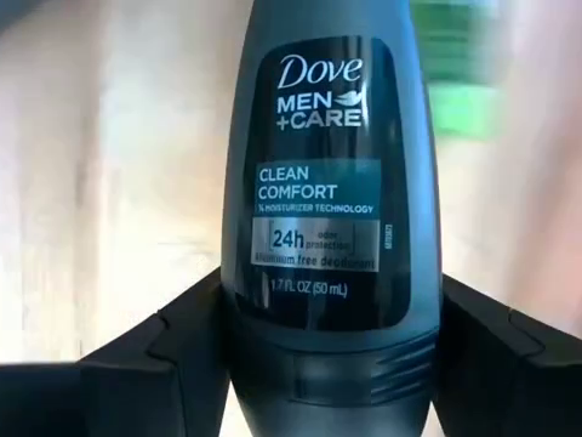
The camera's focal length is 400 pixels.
I need the offset from my fingertips to the dark grey Dove tube at (318, 182) along my own left/right, up/down and forward/back axes.
[A] 0.2 in to the left, 1.4 in up, 1.1 in back
[B] 0.2 in to the left, 1.4 in down, 1.1 in back

A

